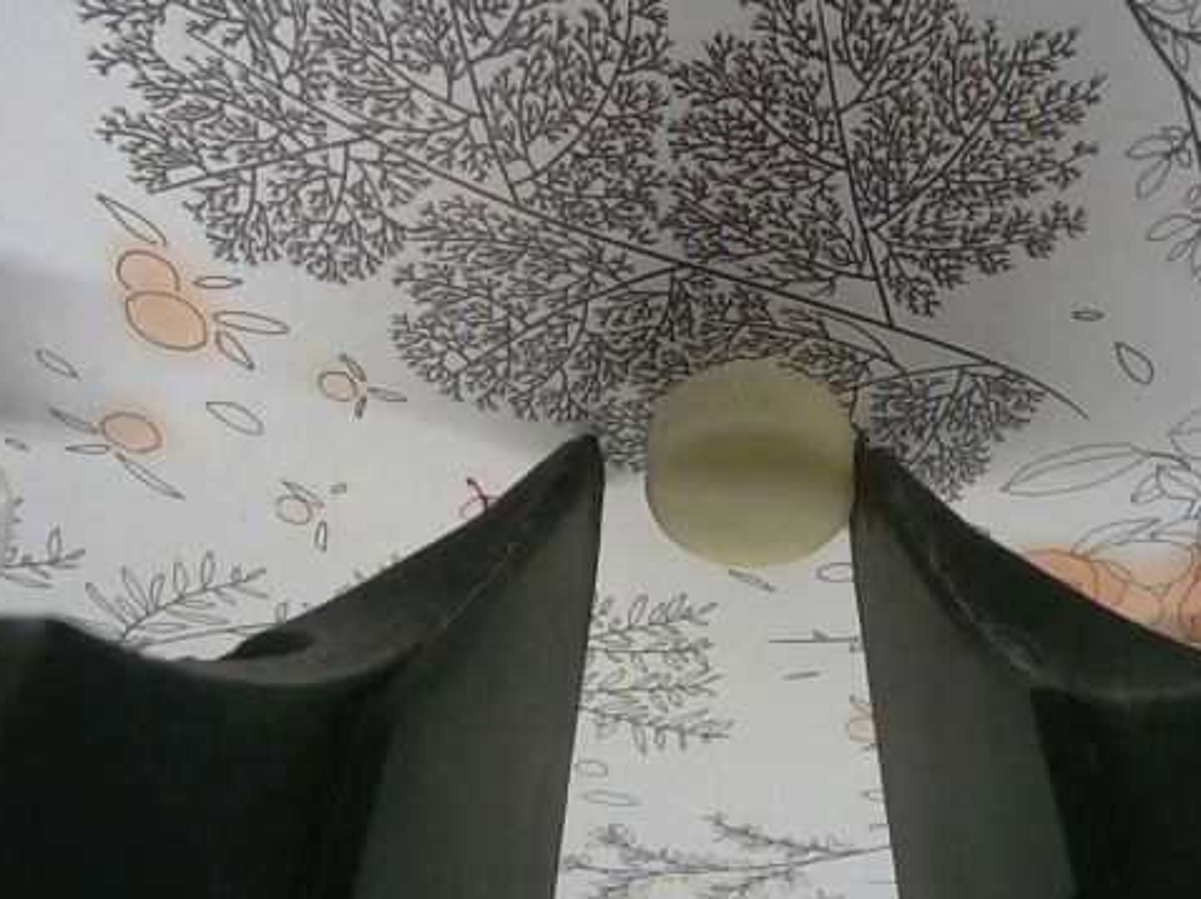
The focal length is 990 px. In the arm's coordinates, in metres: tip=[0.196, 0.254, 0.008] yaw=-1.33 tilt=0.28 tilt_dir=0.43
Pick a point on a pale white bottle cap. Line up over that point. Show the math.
Pale white bottle cap: at (747, 478)
Going straight down, the gripper lands at: (722, 464)
Offset right in the picture ≈ 0.004 m
Offset up in the picture ≈ 0.007 m
Picture right, in the arm's axes = (cos(yaw), sin(yaw)) = (cos(-1.33), sin(-1.33)) = (0.238, -0.971)
Picture up, in the arm's axes = (-sin(yaw), cos(yaw)) = (0.971, 0.238)
Move = offset right × picture right + offset up × picture up = 0.004 × (0.238, -0.971) + 0.007 × (0.971, 0.238) = (0.008, -0.002) m
Goal = tip + move = (0.196, 0.254) + (0.008, -0.002) = (0.204, 0.252) m
Distance to move = √(0.008² + (-0.002)²) = 0.008 m
Lined up before moving (within 0.02 m)? 0.008 < 0.02, so yes
